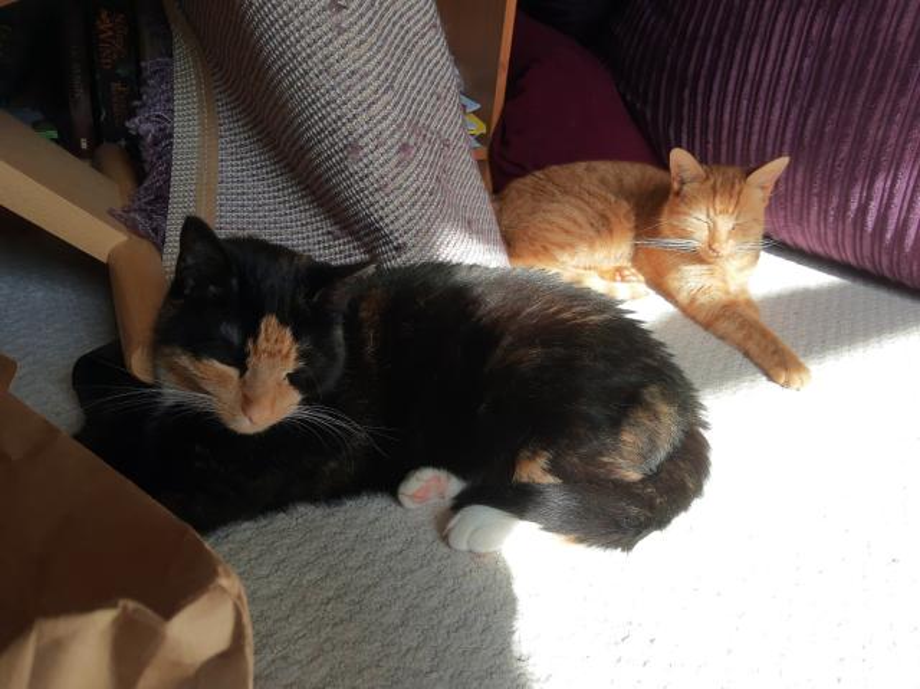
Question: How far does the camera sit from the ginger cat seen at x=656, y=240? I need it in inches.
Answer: roughly 44.8 in

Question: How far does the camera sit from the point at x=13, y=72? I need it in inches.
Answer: roughly 40.8 in

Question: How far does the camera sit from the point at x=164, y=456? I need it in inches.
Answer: roughly 30.6 in

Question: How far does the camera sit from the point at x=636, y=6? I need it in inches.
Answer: roughly 49.6 in

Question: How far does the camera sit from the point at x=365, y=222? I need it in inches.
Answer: roughly 35.6 in

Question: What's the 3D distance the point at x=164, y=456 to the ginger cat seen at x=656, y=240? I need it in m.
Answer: roughly 0.598 m

